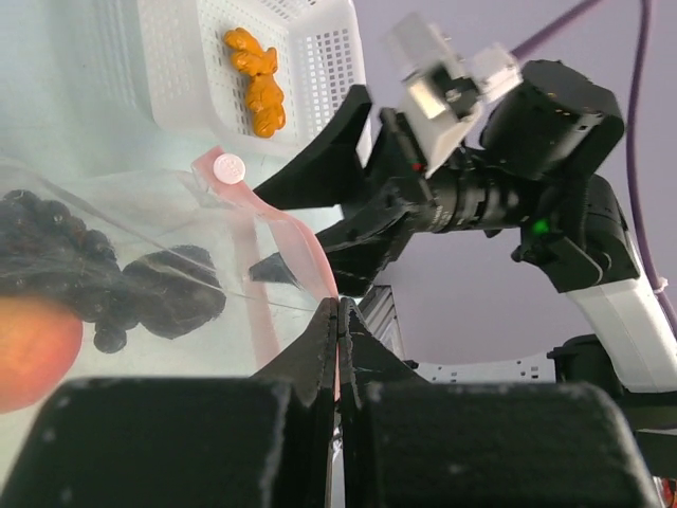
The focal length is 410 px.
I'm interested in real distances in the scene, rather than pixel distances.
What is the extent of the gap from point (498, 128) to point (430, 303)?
0.679 m

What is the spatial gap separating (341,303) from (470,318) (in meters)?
0.807

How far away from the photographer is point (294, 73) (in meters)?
0.633

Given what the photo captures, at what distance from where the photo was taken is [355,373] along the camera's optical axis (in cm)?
8.3

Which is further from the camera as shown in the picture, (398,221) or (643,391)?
(643,391)

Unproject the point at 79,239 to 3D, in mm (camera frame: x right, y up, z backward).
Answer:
(-210, 14, -328)

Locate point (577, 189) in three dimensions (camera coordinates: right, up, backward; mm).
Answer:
(157, 45, -273)

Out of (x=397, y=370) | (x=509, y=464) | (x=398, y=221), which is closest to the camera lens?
(x=509, y=464)

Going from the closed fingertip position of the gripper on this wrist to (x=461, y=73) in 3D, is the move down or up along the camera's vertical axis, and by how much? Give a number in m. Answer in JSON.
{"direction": "up", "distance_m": 0.109}

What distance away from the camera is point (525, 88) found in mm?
240

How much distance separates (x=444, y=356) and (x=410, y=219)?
2.540ft

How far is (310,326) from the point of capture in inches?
4.54

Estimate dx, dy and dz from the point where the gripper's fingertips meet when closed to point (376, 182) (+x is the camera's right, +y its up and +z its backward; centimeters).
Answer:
(2.6, 7.0, -14.3)

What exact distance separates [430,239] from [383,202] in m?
0.634

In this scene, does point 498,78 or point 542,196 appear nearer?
point 498,78

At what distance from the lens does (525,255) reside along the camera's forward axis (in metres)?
0.305

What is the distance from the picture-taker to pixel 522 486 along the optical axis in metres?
0.029

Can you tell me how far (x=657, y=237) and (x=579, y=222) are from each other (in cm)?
54.1

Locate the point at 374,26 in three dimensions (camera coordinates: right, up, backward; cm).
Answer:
(6.0, 42.0, -74.8)

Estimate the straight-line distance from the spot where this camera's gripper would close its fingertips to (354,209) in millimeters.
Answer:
183

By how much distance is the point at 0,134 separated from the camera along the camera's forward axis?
0.289 meters

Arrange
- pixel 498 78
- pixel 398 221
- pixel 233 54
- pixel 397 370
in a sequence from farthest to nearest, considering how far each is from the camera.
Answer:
pixel 233 54 > pixel 398 221 > pixel 498 78 > pixel 397 370

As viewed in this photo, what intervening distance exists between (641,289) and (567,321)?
53.9 cm

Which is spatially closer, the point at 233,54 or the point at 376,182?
the point at 376,182

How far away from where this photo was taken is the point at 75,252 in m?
0.323

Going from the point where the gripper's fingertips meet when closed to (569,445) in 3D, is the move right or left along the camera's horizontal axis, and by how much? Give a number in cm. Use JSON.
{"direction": "right", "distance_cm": 1.9}

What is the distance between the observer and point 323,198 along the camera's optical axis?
0.325 metres
